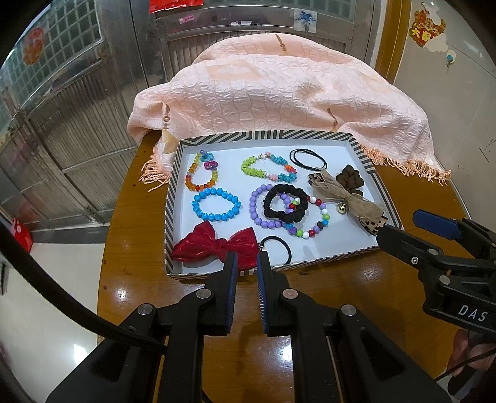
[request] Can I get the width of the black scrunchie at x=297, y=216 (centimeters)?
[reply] 5.8
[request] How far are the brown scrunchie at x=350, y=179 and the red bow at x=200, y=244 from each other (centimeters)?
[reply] 24.6
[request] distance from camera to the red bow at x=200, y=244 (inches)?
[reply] 8.7
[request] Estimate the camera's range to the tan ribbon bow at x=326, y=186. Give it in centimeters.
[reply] 26.2
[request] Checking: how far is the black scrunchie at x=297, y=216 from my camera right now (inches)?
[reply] 9.3
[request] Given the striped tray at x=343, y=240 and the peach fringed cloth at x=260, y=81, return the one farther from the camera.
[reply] peach fringed cloth
